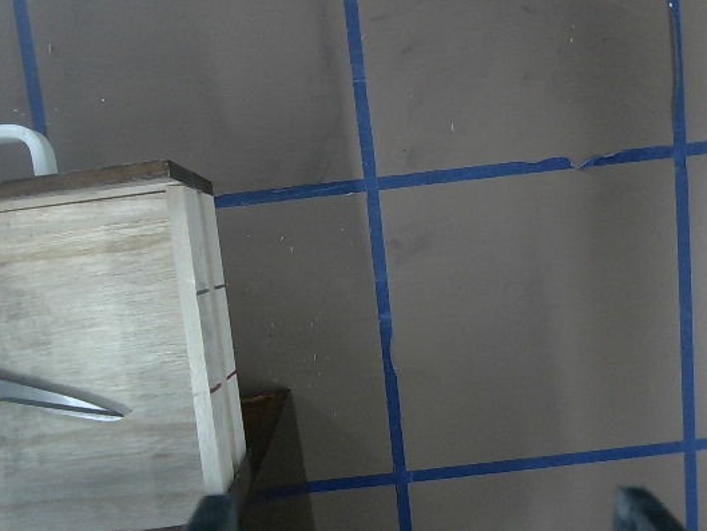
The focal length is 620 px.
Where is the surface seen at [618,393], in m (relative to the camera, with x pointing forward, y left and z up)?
(0.493, -0.214, -0.104)

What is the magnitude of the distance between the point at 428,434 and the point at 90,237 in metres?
0.294

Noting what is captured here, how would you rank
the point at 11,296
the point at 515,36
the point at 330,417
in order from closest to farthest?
the point at 11,296, the point at 515,36, the point at 330,417

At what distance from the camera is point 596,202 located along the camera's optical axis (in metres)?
0.475

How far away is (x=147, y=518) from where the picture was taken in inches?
14.67

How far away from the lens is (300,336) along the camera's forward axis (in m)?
0.492

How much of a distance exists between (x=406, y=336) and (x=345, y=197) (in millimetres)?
119

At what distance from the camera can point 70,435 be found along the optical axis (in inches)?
14.65

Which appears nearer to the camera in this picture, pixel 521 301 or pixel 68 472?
pixel 68 472

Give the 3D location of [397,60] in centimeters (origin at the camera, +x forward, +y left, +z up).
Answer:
(46.6, -3.3, 15.2)

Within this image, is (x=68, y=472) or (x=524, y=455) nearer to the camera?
(x=68, y=472)

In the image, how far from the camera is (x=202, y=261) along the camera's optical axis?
1.118 ft

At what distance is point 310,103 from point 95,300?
0.693 ft

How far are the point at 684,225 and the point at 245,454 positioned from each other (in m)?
0.369

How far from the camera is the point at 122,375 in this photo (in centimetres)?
37.0

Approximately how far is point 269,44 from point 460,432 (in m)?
0.336

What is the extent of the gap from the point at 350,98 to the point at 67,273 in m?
0.233

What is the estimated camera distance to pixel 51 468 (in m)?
0.373

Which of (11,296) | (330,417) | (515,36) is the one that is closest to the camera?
(11,296)

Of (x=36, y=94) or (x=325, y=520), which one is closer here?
(x=36, y=94)

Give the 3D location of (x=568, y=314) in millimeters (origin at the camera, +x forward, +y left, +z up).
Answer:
(486, -170, -39)

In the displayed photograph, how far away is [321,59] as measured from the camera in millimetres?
467

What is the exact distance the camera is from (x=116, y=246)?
0.369 meters
